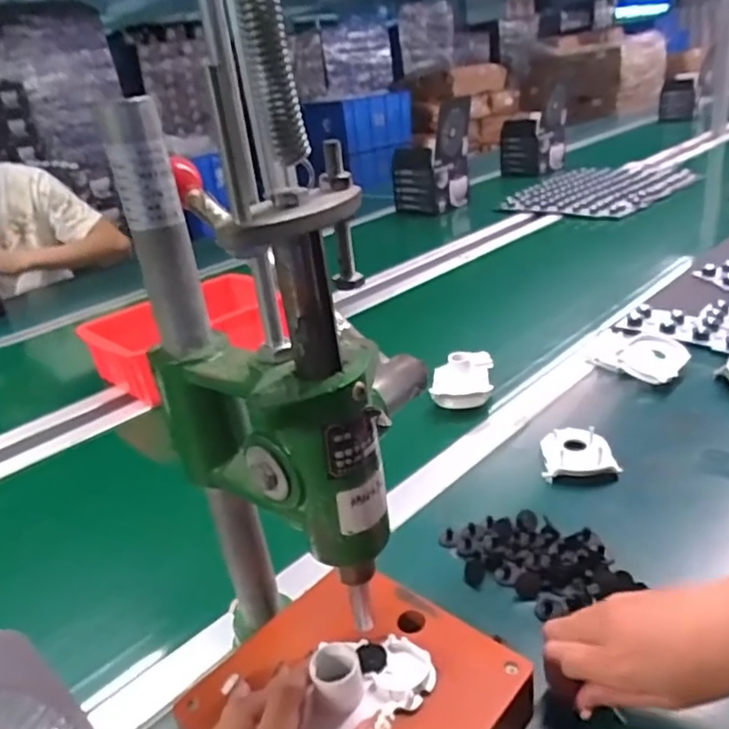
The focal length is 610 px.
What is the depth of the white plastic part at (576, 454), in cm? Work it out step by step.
Endpoints: (541, 472), (622, 471)
Physical size: about 8.1 cm
Apparent size = sqrt((622 - 541)^2 + (472 - 471)^2) = 81 px
Distance from the camera = focal length * physical size / apparent size = 610 * 8.1 / 81 = 61.0 cm
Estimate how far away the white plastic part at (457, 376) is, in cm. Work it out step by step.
Endpoints: (429, 388), (493, 388)
Physical size: about 7.9 cm
Apparent size = 493 - 429 = 64 px
Distance from the camera = focal length * physical size / apparent size = 610 * 7.9 / 64 = 75.3 cm
